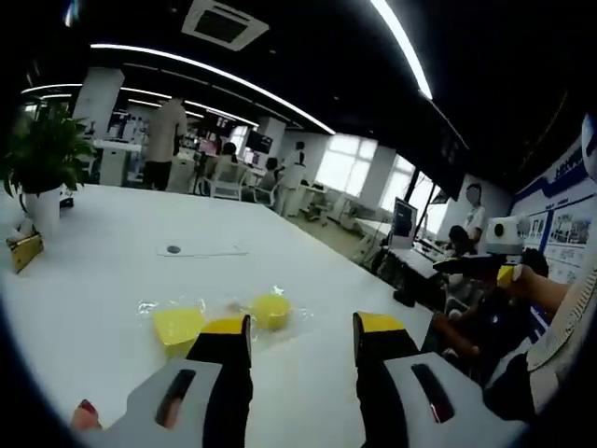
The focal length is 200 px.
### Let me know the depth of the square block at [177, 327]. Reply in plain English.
222 mm, roughly.

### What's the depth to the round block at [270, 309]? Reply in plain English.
355 mm from the camera.

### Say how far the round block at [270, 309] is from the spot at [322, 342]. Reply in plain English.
I get 131 mm.

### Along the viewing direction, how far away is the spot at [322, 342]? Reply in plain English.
That's 358 mm.

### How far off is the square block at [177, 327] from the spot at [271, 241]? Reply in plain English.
Estimated: 579 mm.

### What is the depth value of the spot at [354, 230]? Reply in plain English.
Its depth is about 5182 mm.

